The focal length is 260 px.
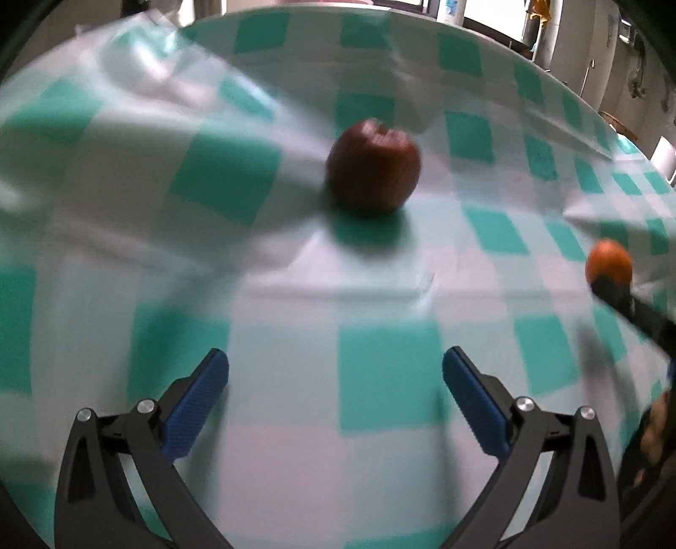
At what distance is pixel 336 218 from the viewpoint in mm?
179

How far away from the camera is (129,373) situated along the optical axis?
8.8 cm

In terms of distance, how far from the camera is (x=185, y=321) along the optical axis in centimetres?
11.7

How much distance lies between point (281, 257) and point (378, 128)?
106mm

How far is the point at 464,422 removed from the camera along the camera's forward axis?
0.337 ft

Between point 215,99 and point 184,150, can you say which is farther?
point 215,99

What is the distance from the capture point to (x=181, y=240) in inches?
4.50

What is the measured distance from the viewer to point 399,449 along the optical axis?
0.096 metres

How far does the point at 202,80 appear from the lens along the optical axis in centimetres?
13.9

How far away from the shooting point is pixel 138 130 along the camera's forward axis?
0.081 meters

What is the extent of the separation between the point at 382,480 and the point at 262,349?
0.085 metres

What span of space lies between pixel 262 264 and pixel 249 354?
5.3 cm

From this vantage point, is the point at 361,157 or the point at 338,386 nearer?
the point at 338,386

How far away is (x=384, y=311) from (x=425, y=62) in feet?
0.844

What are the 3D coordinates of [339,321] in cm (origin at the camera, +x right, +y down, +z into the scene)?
(0.1, 2.3, 13.3)

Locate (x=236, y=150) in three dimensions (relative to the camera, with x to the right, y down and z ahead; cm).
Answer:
(-5.5, -7.0, 12.3)

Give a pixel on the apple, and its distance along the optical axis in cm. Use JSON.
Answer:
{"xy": [373, 164], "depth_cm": 14.8}

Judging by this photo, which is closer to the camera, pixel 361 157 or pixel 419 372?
pixel 419 372
